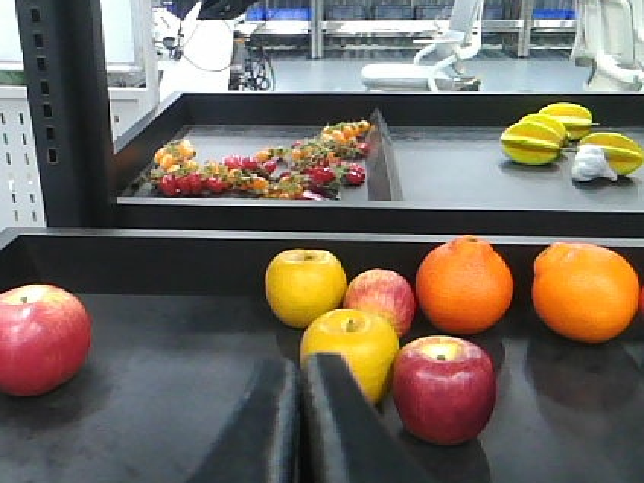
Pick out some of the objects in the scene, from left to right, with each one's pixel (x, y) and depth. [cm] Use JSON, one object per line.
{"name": "yellow lemon", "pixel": [302, 285], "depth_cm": 73.5}
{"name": "yellow apple", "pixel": [367, 342], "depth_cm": 61.3}
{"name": "red apple", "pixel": [385, 293], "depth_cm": 71.4}
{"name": "red apple", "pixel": [443, 387], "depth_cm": 56.0}
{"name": "orange fruit", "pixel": [463, 285], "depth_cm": 71.8}
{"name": "orange fruit", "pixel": [583, 291], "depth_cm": 69.8}

